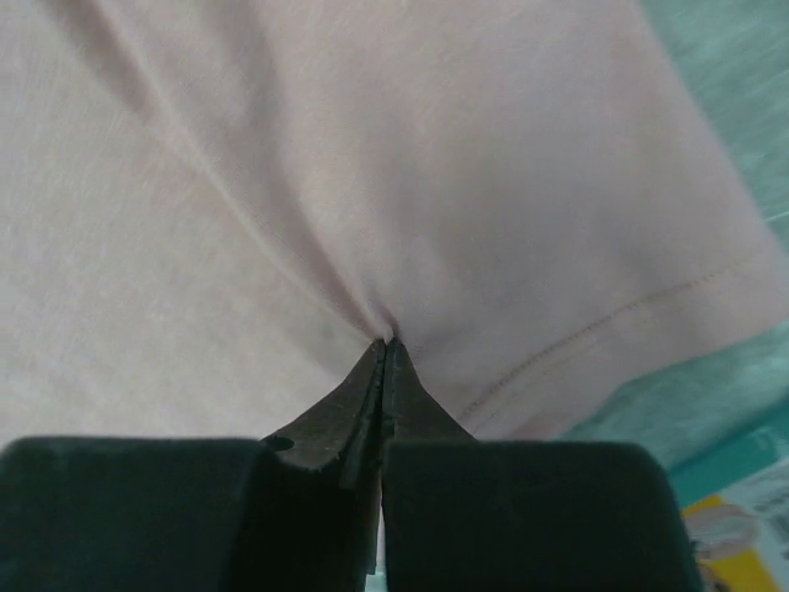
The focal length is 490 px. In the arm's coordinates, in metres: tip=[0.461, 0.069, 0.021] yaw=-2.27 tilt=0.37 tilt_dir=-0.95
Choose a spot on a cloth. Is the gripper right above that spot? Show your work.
Cloth: at (255, 188)
Spot straight below the gripper: (386, 348)
Error right in the image ≈ -0.032 m
Error up in the image ≈ 0.052 m
Image right, in the arm's axes = (cos(yaw), sin(yaw)) = (cos(-2.27), sin(-2.27)) = (-0.644, -0.765)
Image up, in the arm's axes = (-sin(yaw), cos(yaw)) = (0.765, -0.644)
Move = error right × image right + error up × image up = -0.032 × (-0.644, -0.765) + 0.052 × (0.765, -0.644) = (0.060, -0.009) m
Goal = tip + move = (0.461, 0.069) + (0.060, -0.009) = (0.521, 0.060) m
Length of the move = √(0.060² + (-0.009)²) = 0.061 m
Lined up (within 0.02 m)? 0.061 ≥ 0.02, so no
